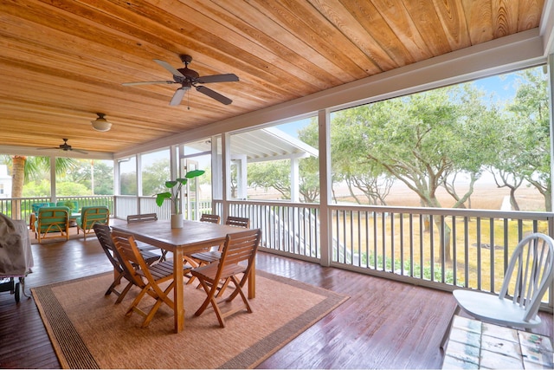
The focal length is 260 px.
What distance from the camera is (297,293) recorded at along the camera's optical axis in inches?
109

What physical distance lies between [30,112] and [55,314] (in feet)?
12.7

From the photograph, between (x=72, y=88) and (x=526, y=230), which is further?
(x=72, y=88)

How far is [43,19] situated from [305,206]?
349 centimetres

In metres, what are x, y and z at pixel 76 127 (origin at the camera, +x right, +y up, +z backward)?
(-4.31, 1.23, -5.66)

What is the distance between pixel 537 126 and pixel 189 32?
394cm

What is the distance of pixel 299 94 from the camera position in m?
3.93

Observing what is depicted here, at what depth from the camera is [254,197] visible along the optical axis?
23.3ft

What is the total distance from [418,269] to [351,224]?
1321 millimetres

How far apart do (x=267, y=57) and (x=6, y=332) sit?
3266mm

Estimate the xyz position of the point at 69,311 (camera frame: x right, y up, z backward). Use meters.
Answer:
(-1.88, -1.15, -2.39)

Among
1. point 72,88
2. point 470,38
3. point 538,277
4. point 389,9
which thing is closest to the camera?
point 538,277

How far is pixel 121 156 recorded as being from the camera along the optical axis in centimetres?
898

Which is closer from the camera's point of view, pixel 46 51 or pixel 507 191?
pixel 46 51

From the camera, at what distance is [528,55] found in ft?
7.72

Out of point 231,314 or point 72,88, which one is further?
point 72,88

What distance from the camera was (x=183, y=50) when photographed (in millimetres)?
2508

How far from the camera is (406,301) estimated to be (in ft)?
8.40

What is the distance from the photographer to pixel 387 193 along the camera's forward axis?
505cm

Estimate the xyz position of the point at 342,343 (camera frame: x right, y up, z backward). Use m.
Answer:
(0.47, -1.14, -1.90)

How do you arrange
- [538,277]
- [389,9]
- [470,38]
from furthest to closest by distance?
[470,38] → [389,9] → [538,277]

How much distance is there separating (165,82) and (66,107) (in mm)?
2915

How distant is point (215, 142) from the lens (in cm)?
559
